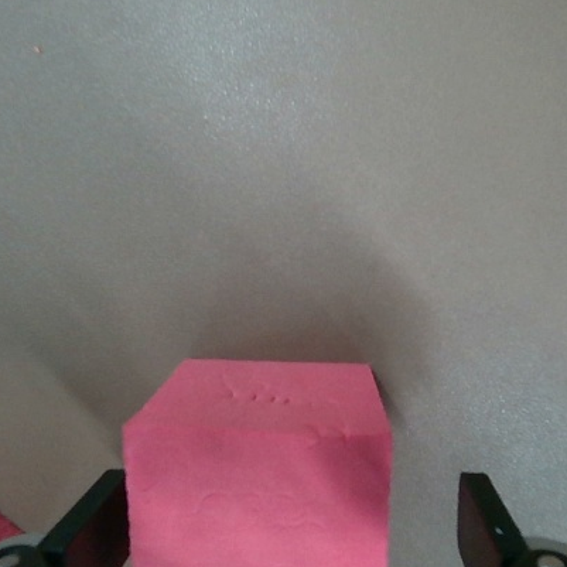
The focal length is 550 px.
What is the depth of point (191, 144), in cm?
17.3
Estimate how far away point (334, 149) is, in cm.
17.4
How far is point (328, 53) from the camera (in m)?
0.169
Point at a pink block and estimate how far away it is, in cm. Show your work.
Pixel: (259, 460)
Opposite edges: (129, 494), (388, 494)
Span in the image = 388 - 129 = 259 px
True span ≈ 5.9 cm
Depth = focal length * true span / span in the image = 550 * 5.9 / 259 = 12.5 cm
